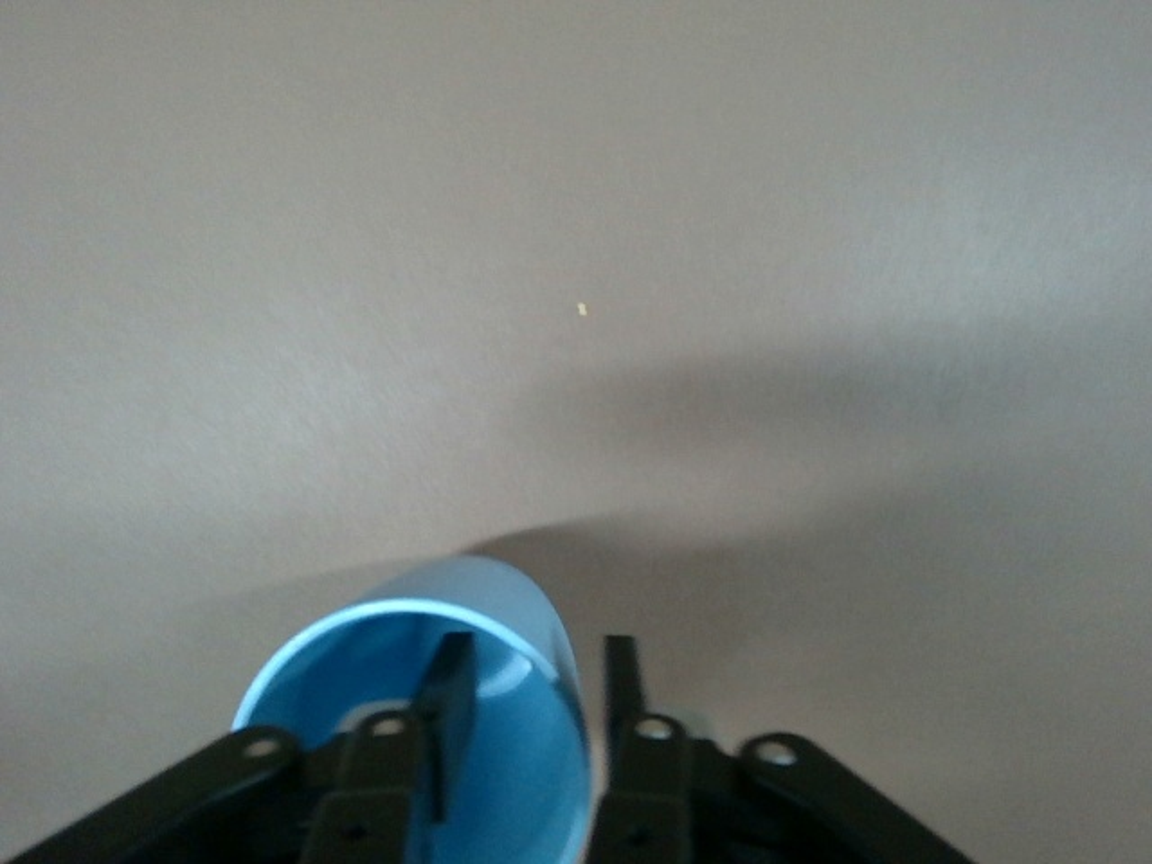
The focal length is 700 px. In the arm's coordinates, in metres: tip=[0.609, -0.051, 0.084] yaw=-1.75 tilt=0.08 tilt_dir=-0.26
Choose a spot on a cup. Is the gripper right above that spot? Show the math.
Cup: at (515, 623)
Going straight down, the gripper lands at: (550, 621)
Error right in the image ~ -0.004 m
Error up in the image ~ 0.022 m
Image right, in the arm's axes = (cos(yaw), sin(yaw)) = (cos(-1.75), sin(-1.75)) = (-0.178, -0.984)
Image up, in the arm's axes = (-sin(yaw), cos(yaw)) = (0.984, -0.178)
Move = error right * image right + error up * image up = -0.004 * (-0.178, -0.984) + 0.022 * (0.984, -0.178) = (0.022, 0.000) m
New position = tip + move = (0.609, -0.051) + (0.022, 0.000) = (0.631, -0.051) m
Distance to move = sqrt(0.022**2 + 0.000**2) = 0.022 m
Lined up (within 0.02 m)? 0.022 >= 0.02, so no
